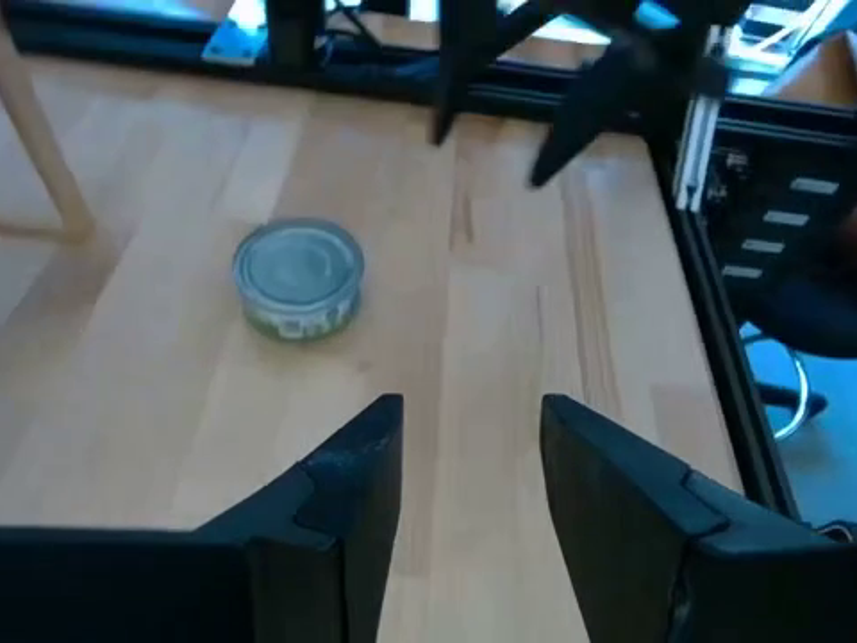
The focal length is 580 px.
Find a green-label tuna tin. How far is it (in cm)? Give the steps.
Pixel: (297, 265)
Edges: (234, 280), (361, 280)
Size in pixels = 361 - 234 = 127 px
True size ≈ 8.0 cm
Depth = focal length * true size / size in pixels = 580 * 8.0 / 127 = 36.5 cm
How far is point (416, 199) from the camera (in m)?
0.476
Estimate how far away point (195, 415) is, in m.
0.339
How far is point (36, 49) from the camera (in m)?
0.546
